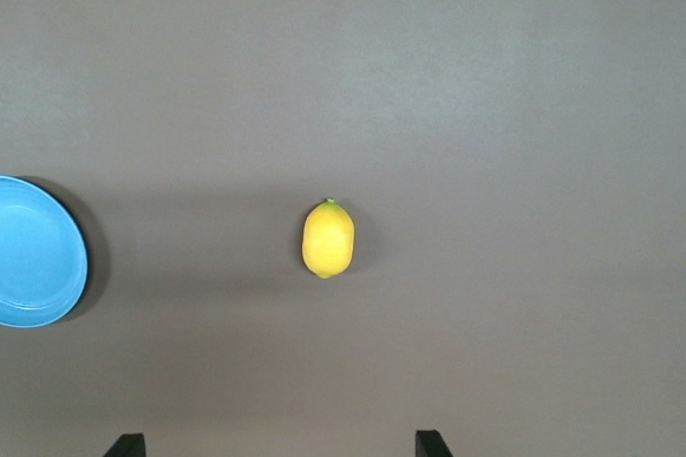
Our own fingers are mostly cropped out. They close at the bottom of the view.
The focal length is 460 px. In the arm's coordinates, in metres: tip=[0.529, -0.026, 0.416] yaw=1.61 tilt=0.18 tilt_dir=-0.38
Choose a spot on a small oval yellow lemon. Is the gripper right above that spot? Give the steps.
Small oval yellow lemon: at (328, 227)
Spot straight below the gripper: (322, 234)
Error right in the image ≈ 0.007 m
Error up in the image ≈ 0.008 m
Image right, in the arm's axes = (cos(yaw), sin(yaw)) = (cos(1.61), sin(1.61)) = (-0.039, 0.999)
Image up, in the arm's axes = (-sin(yaw), cos(yaw)) = (-0.999, -0.039)
Move = error right · image right + error up · image up = 0.007 · (-0.039, 0.999) + 0.008 · (-0.999, -0.039) = (-0.008, 0.007) m
Target = tip + move = (0.529, -0.026) + (-0.008, 0.007) = (0.521, -0.019) m
Length of the move = √((-0.008)² + 0.007²) = 0.011 m
Lined up (within 0.02 m)? 0.011 < 0.02, so yes
